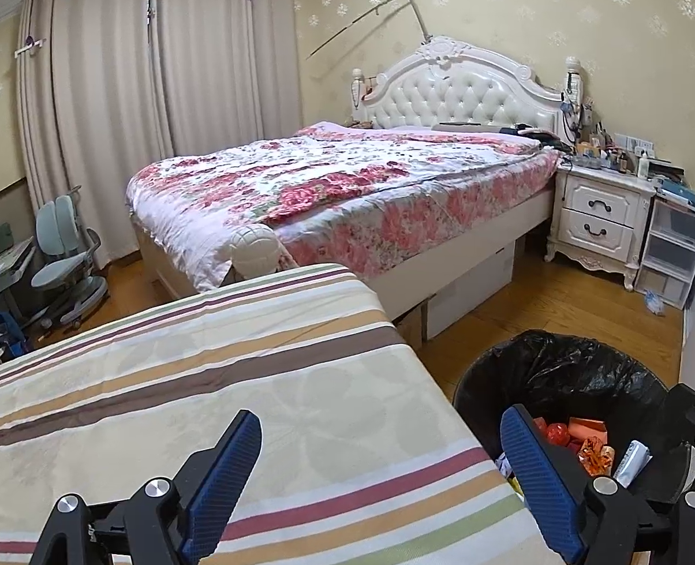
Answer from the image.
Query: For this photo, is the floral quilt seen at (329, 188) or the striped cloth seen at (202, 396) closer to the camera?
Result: striped cloth
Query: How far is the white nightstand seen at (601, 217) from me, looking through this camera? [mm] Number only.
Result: 1421
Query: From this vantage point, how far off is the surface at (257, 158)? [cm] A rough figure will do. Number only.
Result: 169
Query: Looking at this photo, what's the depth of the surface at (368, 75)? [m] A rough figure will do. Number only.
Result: 2.73
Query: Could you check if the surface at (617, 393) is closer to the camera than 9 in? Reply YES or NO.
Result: NO
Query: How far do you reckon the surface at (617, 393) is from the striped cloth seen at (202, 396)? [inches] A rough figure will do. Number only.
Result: 18
